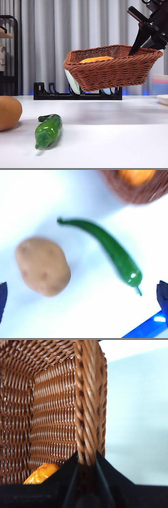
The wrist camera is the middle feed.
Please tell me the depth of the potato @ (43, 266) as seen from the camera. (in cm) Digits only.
28.9
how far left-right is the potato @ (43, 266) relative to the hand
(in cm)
5.2 to the left
